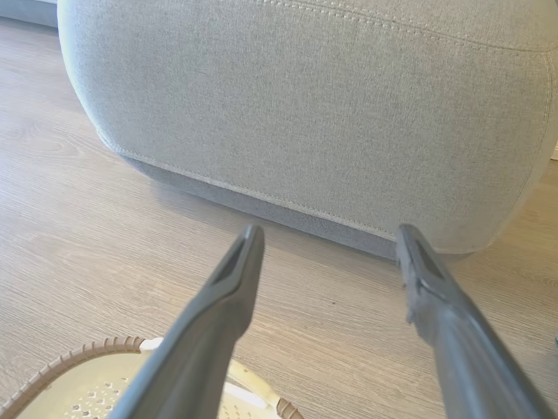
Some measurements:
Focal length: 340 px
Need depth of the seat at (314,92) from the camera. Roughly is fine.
31 cm.
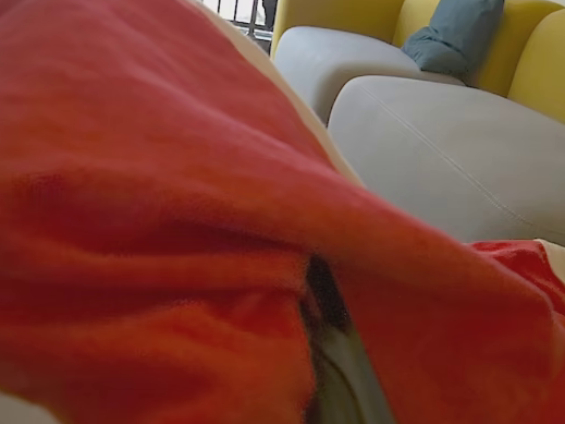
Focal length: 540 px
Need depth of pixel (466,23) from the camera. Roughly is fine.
184 cm.
